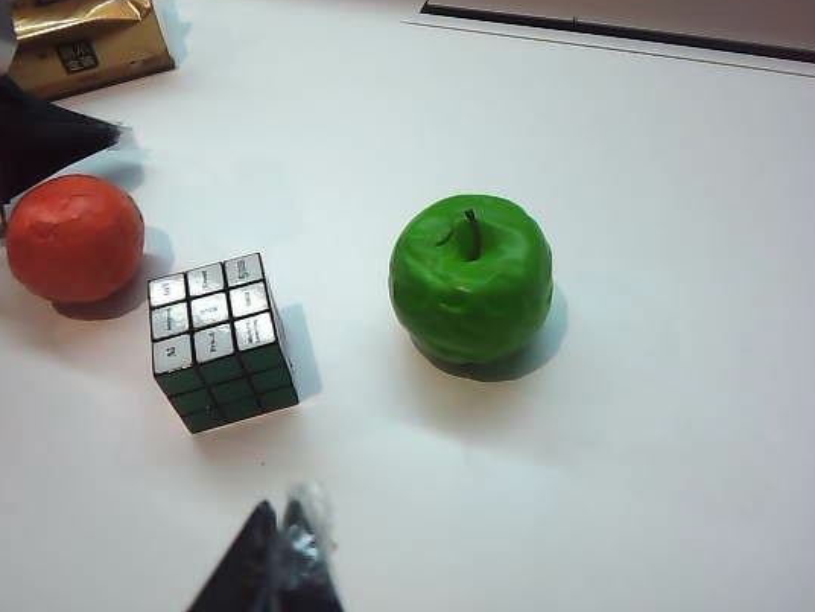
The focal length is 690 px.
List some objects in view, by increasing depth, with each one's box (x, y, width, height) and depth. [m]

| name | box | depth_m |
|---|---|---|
| green apple | [389, 195, 164, 183] | 0.306 |
| rubik's cube | [149, 253, 149, 179] | 0.308 |

